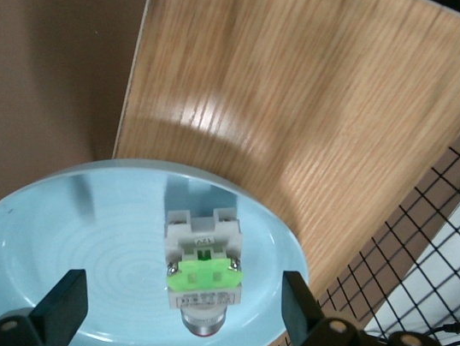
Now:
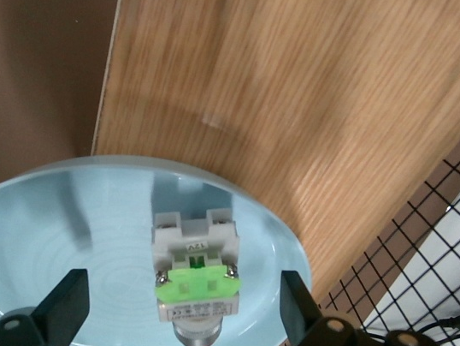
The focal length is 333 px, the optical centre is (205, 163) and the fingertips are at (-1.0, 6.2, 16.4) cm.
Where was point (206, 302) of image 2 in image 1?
[212, 292]
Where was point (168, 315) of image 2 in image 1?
[177, 302]
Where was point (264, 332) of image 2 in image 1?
[266, 324]
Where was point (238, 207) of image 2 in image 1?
[242, 207]
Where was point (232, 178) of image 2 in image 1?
[237, 181]
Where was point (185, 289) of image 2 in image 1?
[193, 279]
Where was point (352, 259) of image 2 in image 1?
[348, 258]
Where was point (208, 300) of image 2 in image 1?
[213, 289]
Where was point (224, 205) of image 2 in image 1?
[229, 205]
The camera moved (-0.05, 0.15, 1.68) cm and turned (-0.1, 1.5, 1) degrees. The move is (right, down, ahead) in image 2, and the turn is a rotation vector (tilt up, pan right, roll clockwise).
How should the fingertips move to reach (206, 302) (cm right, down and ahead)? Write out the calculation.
Same point in image 1: (212, 292)
Lens distortion: small
With the camera's turn undone = (212, 292) rotated by (0.1, -1.5, -1) degrees = (206, 291)
Disparity in y = 291 - 302 = -11 px
Pixels from centre = 291 - 163 = 128 px
Depth = (focal length * move down - pixels from centre * move ahead) / disparity = (333 * 0.15 - 128 * 1.68) / (-11) = (49.95 - 215.04) / (-11) = -165.09 / (-11) = 15.0 cm
Right of the camera = (x - centre x) * depth / focal length = (206 - 205) * 15.0 / 333 = 0.0 cm
Down from the camera = (y - centre y) * depth / focal length = (302 - 163) * 15.0 / 333 = 6.3 cm
From the fingertips = (right, down, depth) - fingertips = (0.0, 6.3, 15.0) - (-1.0, 6.2, 16.4) = (1.0, 0.1, -1.4) cm
Is that point where the fingertips would close? yes
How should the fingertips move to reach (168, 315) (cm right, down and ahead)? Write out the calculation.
Same point in image 1: (177, 302)
Lens distortion: small
With the camera's turn undone = (177, 302) rotated by (0.1, -1.5, -1) degrees = (171, 302)
Disparity in y = 302 - 315 = -13 px
Pixels from centre = 302 - 163 = 139 px
Depth = (focal length * move down - pixels from centre * move ahead) / disparity = (333 * 0.15 - 139 * 1.68) / (-13) = (49.95 - 233.52) / (-13) = -183.57 / (-13) = 14.1 cm
Right of the camera = (x - centre x) * depth / focal length = (168 - 205) * 14.1 / 333 = -1.6 cm
Down from the camera = (y - centre y) * depth / focal length = (315 - 163) * 14.1 / 333 = 6.4 cm
From the fingertips = (right, down, depth) - fingertips = (-1.6, 6.4, 14.1) - (-1.0, 6.2, 16.4) = (-0.6, 0.2, -2.3) cm
Is that point where the fingertips would close? yes
